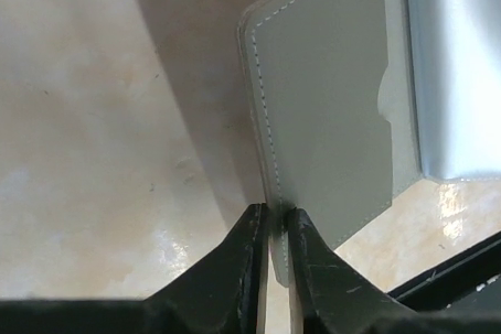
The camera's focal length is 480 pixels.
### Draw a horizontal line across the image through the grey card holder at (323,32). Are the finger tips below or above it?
Below.

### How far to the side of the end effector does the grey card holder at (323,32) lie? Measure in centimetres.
Right 1.3 centimeters.

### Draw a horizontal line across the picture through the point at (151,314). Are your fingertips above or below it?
Above.

